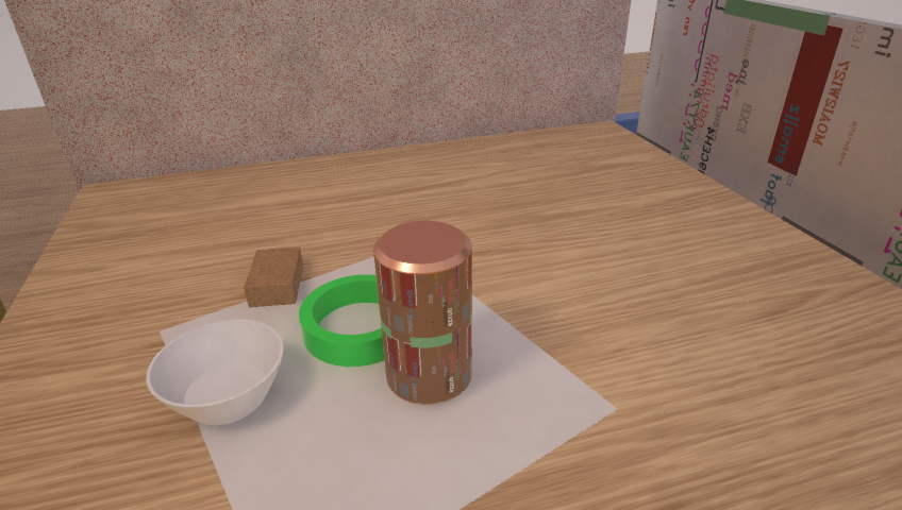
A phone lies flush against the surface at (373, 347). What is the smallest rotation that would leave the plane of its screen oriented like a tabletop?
90°
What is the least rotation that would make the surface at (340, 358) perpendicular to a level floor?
0°
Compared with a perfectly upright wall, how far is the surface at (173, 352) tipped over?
21°
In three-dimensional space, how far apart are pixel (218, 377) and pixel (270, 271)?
125 mm
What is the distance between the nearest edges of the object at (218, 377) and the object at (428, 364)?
72 mm
